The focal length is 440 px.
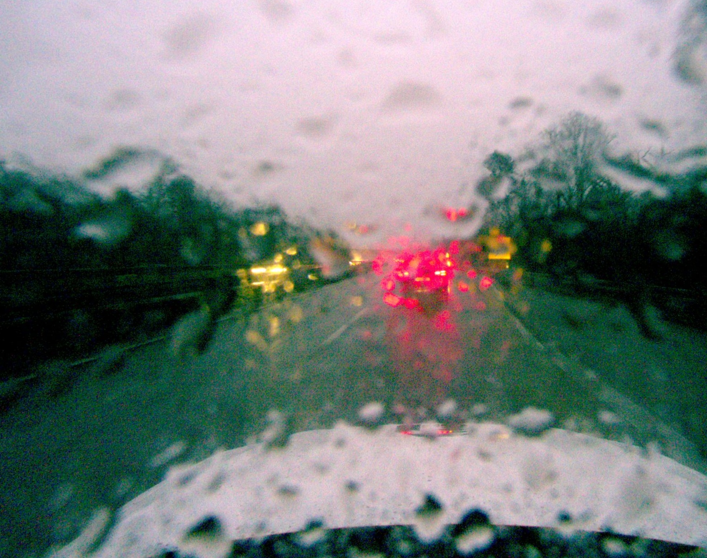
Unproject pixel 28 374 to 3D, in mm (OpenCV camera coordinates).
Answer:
(-4264, 1248, 6864)

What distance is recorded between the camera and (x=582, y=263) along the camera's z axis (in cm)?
2810

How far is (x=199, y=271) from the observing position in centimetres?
1612

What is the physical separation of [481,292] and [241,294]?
106ft

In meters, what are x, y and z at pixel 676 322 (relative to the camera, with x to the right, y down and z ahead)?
(7.50, 1.00, 9.18)

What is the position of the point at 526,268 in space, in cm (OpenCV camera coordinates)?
(1766, -110, 4232)

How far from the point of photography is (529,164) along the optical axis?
1609 inches

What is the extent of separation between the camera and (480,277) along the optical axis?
43.7 metres

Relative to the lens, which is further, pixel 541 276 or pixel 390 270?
pixel 541 276

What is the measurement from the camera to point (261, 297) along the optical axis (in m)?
17.8

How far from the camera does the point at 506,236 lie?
42.9m

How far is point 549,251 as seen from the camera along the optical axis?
136ft

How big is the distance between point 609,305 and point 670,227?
16.8 m

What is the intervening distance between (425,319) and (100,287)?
342 inches

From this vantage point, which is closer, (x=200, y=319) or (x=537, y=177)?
(x=200, y=319)

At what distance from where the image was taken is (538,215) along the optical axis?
4154 centimetres

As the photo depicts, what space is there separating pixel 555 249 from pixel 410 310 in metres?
33.0

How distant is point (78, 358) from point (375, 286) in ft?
27.3

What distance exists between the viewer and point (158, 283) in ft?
47.0

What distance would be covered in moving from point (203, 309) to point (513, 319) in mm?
35534

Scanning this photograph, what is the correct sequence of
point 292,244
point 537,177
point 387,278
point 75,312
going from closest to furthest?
1. point 75,312
2. point 387,278
3. point 292,244
4. point 537,177

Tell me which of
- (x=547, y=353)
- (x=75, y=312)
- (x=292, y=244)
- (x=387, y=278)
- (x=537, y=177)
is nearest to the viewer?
(x=547, y=353)
